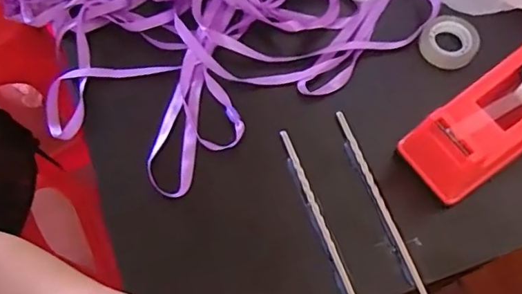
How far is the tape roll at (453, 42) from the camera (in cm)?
45.9
